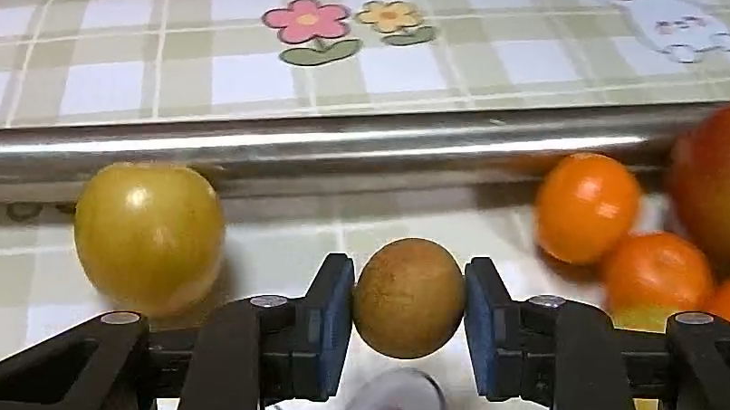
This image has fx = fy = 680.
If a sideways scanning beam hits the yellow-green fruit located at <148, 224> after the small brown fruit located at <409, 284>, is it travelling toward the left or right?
left
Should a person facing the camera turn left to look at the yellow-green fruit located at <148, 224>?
no
